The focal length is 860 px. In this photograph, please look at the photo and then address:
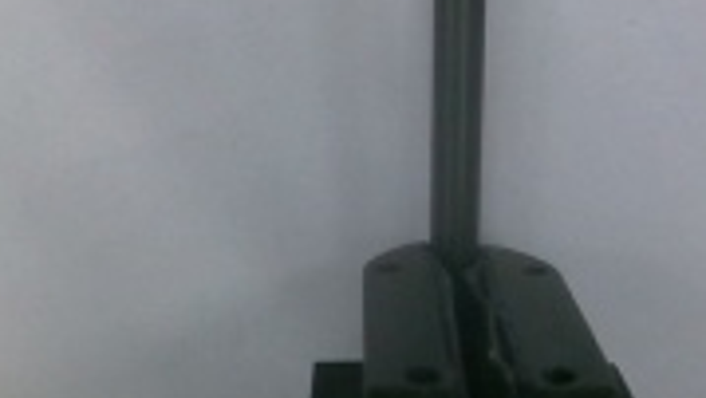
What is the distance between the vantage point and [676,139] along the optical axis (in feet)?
0.358

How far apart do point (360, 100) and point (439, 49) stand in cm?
1.2

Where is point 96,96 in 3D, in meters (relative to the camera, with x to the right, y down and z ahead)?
(-0.033, -0.013, 0.112)

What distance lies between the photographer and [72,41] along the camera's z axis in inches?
4.39

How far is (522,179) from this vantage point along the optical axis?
110mm

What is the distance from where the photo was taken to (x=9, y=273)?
0.377 feet

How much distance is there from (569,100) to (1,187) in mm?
75

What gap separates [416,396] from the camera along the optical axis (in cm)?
7.1

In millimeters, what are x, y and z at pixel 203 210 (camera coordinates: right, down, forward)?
(-20, 2, 113)

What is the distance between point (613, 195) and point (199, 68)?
55 millimetres

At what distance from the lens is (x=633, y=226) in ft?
0.362

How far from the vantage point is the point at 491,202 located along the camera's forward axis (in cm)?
10.8

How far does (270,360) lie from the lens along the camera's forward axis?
0.115 meters

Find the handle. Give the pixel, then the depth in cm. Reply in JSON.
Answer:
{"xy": [455, 33], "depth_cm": 10.8}

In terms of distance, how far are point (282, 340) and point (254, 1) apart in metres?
0.044
